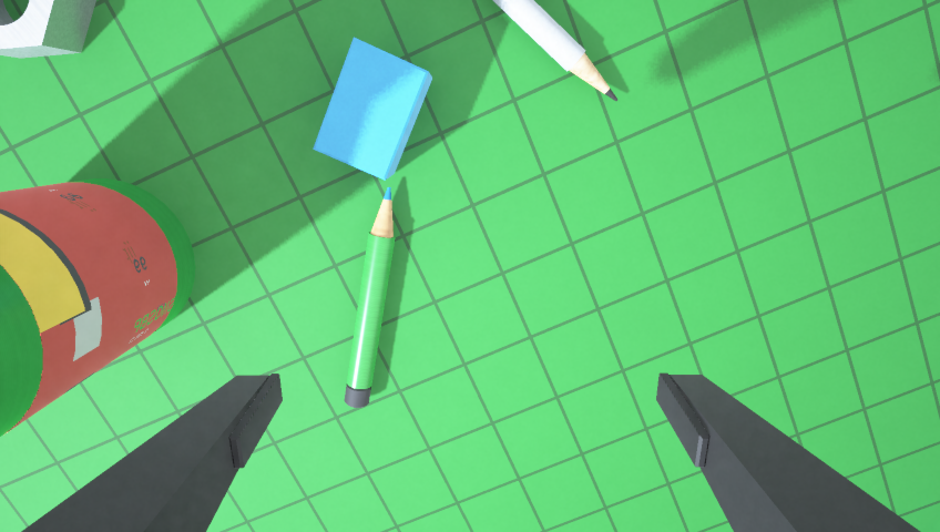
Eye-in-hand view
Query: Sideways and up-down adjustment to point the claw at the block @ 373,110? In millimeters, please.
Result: 32 mm to the left, 54 mm up
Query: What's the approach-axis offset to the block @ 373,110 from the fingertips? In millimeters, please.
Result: 83 mm
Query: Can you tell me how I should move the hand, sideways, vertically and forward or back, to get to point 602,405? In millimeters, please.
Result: 58 mm to the right, 70 mm down, 103 mm forward
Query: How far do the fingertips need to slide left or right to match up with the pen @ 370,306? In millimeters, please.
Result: 39 mm to the left
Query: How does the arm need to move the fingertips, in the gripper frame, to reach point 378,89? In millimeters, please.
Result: 30 mm to the left, 61 mm up, 84 mm forward
